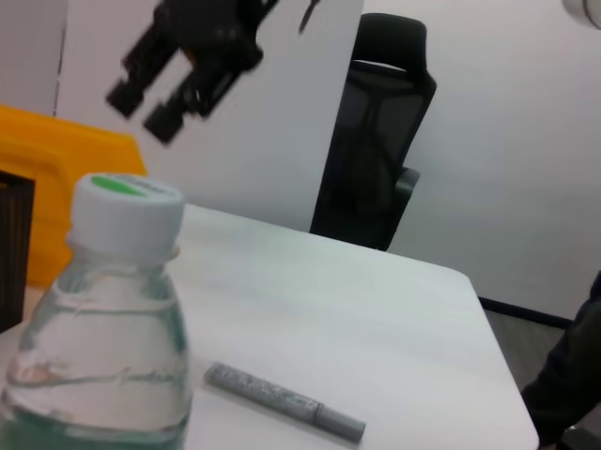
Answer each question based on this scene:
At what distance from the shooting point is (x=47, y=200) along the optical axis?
1.513 feet

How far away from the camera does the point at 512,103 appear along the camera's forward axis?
2520 millimetres

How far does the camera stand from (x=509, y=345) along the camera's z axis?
8.452 feet

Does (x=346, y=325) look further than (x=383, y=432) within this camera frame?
Yes

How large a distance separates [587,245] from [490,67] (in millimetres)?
957

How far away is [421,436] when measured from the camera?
0.394 meters

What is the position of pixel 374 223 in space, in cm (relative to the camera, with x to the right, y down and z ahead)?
(29.8, -1.3, 212.7)

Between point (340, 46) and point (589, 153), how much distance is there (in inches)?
84.80

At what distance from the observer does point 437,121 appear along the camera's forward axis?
2565 mm

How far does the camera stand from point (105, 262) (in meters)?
0.159

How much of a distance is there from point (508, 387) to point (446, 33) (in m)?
2.238

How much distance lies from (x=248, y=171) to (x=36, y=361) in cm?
70.5

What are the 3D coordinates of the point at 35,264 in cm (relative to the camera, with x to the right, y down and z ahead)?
(-21.6, 3.2, 48.2)

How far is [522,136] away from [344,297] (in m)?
2.226

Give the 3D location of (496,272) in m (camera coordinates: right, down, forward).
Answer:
(0.970, 0.219, 2.762)

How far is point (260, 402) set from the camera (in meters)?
0.384

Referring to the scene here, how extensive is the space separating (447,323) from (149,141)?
505 mm

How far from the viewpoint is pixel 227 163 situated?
2.798 ft

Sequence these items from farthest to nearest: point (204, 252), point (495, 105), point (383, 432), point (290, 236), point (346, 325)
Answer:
point (495, 105), point (290, 236), point (204, 252), point (346, 325), point (383, 432)

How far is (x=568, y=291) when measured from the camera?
2765 mm

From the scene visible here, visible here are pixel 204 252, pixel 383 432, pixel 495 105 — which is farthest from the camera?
pixel 495 105

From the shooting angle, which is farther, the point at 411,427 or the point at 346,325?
the point at 346,325

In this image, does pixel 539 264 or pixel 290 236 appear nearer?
pixel 290 236
